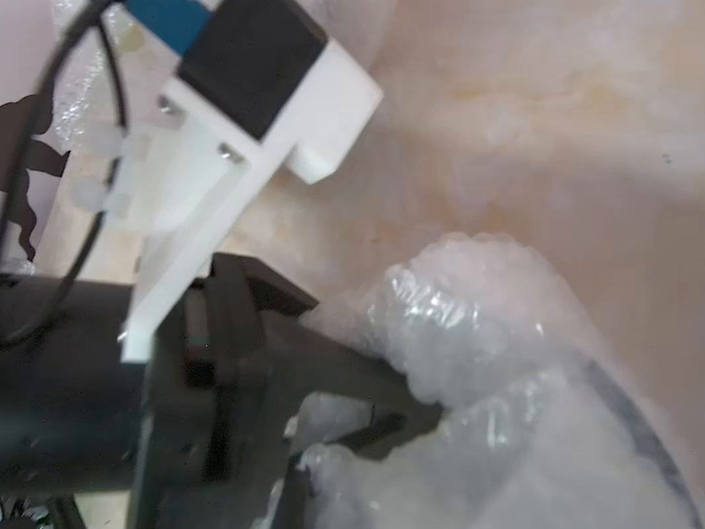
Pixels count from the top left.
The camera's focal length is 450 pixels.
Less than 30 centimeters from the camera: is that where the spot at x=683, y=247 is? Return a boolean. true
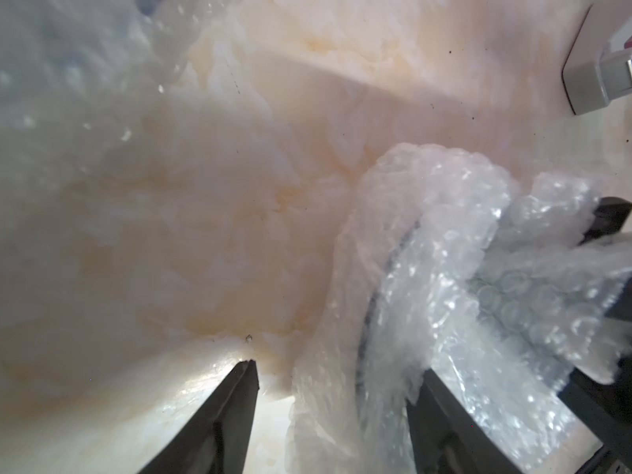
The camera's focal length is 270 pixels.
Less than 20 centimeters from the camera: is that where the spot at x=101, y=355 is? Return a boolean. true
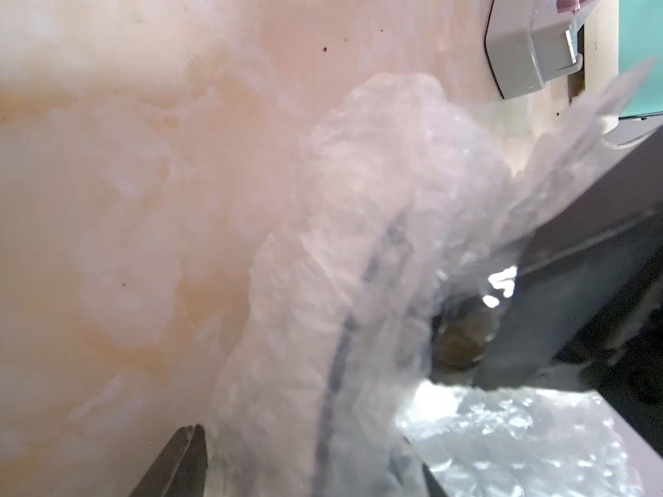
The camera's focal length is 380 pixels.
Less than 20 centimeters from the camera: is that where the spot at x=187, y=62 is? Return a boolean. true
